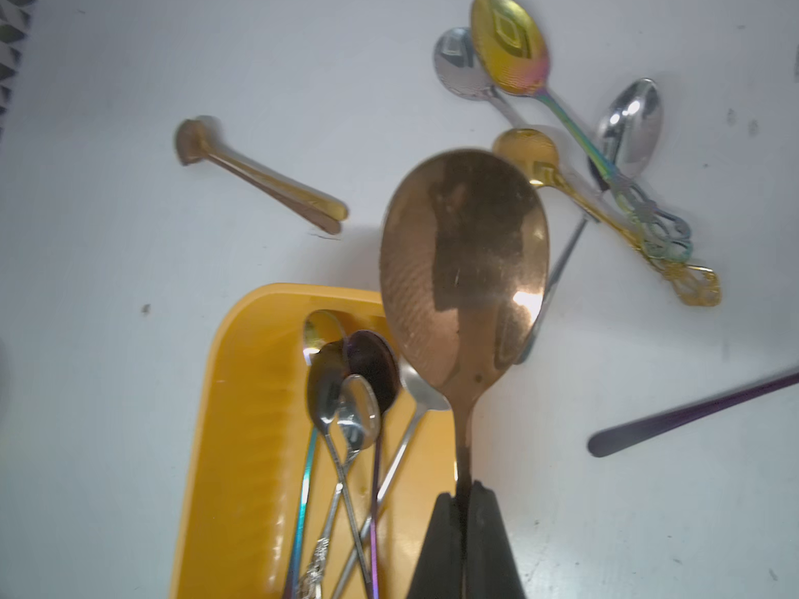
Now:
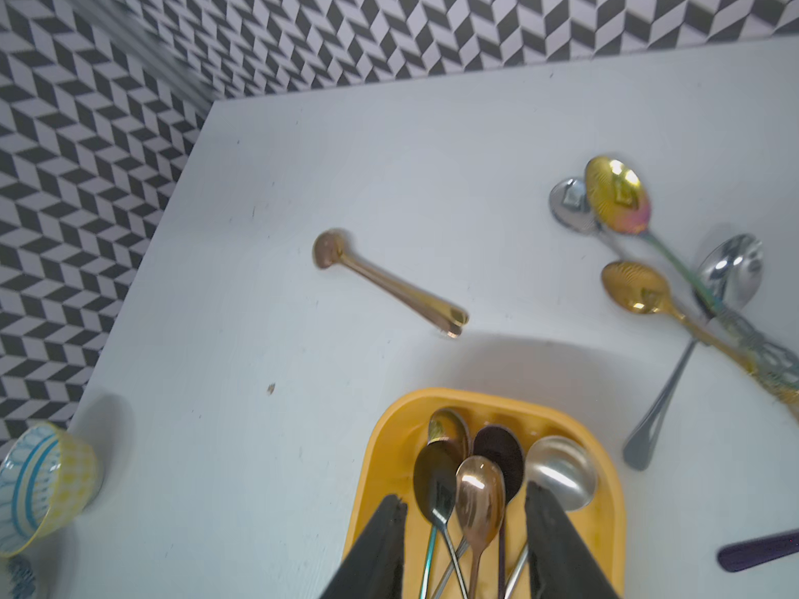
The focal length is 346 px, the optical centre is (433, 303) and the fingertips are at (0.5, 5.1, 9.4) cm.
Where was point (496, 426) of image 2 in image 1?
[369, 330]
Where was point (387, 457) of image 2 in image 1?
[247, 367]
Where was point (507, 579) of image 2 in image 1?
[381, 478]
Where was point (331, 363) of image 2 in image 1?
[205, 275]
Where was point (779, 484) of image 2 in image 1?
[655, 366]
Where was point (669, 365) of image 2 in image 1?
[558, 248]
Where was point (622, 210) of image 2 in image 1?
[512, 59]
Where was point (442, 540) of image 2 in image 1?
[326, 451]
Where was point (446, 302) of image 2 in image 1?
[324, 196]
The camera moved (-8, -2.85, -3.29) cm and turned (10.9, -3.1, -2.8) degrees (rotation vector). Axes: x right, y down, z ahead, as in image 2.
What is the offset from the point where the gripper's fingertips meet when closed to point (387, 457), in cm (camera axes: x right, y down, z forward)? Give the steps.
In image 1: (247, 367)
Lens distortion: small
Corrected for the turn = (247, 367) rotated by (-10.9, 3.1, 2.8) degrees = (257, 426)
Parallax in x = 257 - 387 = -130 px
Pixels from centre = 257 - 433 = -176 px
Depth = (focal length * move right - pixels from centre * move ahead) / parallax = (346 * (-8) - (-176) * (-3.29)) / (-130) = (-2768 - 579.04) / (-130) = -3347.04 / (-130) = 25.7 cm
Right of the camera: about -3.5 cm
Down from the camera: about 10.8 cm
From the fingertips = (right, down, depth) - fingertips = (-3.5, 10.8, 25.7) - (0.5, 5.1, 9.4) = (-4.0, 5.7, 16.3) cm
Between the fingers? no
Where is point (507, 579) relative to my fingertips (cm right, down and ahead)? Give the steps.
In image 1: (381, 478)
Lens distortion: small
Corrected for the turn = (381, 478) rotated by (-10.9, 3.1, 2.8) degrees = (384, 566)
Parallax in x = 384 - 507 = -123 px
Pixels from centre = 384 - 433 = -49 px
Depth = (focal length * move right - pixels from centre * move ahead) / parallax = (346 * (-8) - (-49) * (-3.29)) / (-123) = (-2768 - 161.21) / (-123) = -2929.21 / (-123) = 23.8 cm
Right of the camera: about 5.0 cm
Down from the camera: about 17.8 cm
From the fingertips = (right, down, depth) - fingertips = (5.0, 17.8, 23.8) - (0.5, 5.1, 9.4) = (4.5, 12.7, 14.4) cm
Between the fingers? no
